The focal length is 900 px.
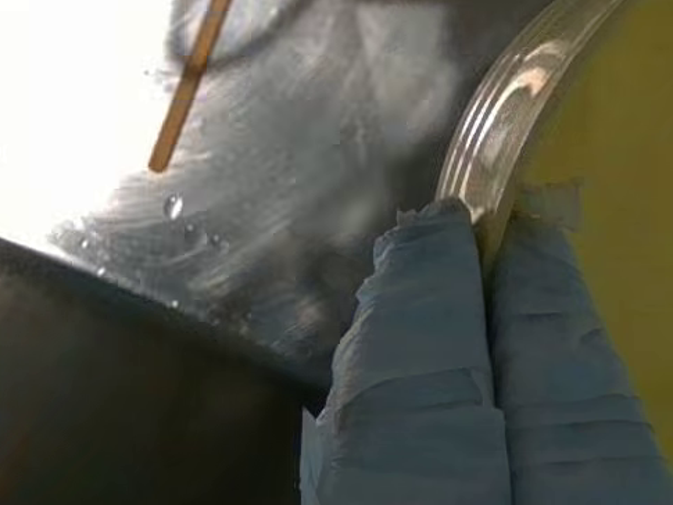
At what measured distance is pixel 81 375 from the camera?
0.354m

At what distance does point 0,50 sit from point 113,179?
0.062 metres

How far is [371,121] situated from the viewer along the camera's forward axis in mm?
361

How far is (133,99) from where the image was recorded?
35.2 cm

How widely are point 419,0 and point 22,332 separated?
199mm

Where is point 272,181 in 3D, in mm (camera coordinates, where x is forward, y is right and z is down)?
(368, -25, -29)

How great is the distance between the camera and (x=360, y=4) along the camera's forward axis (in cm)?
34.3

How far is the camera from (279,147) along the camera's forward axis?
1.191ft

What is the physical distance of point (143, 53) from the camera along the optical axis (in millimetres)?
346

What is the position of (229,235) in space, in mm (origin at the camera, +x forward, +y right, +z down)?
(375, -43, -7)

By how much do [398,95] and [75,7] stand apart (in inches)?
4.93

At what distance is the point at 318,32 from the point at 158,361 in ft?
0.484

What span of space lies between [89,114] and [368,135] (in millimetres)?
108

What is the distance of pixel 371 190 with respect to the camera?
1.221 feet

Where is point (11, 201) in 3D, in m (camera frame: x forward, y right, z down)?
(0.361, -0.127, -0.020)

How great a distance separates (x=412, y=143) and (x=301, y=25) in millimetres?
64

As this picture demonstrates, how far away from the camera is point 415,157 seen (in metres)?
0.368

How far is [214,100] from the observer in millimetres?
354
